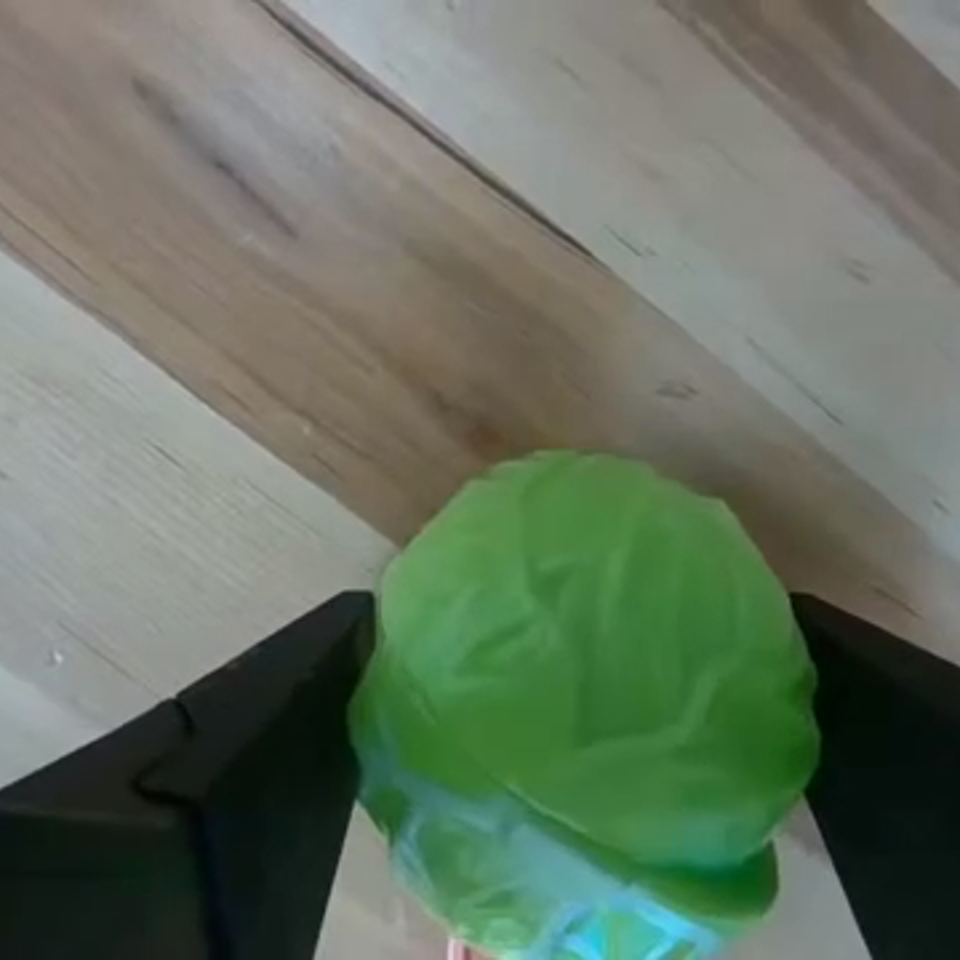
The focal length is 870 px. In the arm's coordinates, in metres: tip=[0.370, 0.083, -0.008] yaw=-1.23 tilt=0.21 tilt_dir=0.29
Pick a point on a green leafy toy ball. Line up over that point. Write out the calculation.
Green leafy toy ball: at (582, 700)
Going straight down, the gripper lands at: (593, 638)
Offset right in the picture ≈ -0.004 m
Offset up in the picture ≈ 0.004 m
Picture right, in the arm's axes = (cos(yaw), sin(yaw)) = (cos(-1.23), sin(-1.23)) = (0.334, -0.942)
Picture up, in the arm's axes = (-sin(yaw), cos(yaw)) = (0.942, 0.334)
Move = offset right × picture right + offset up × picture up = -0.004 × (0.334, -0.942) + 0.004 × (0.942, 0.334) = (0.002, 0.005) m
Goal = tip + move = (0.370, 0.083) + (0.002, 0.005) = (0.372, 0.088) m
Length of the move = √(0.002² + 0.005²) = 0.005 m
Lined up before the move (within 0.02 m)? 0.005 < 0.02, so yes
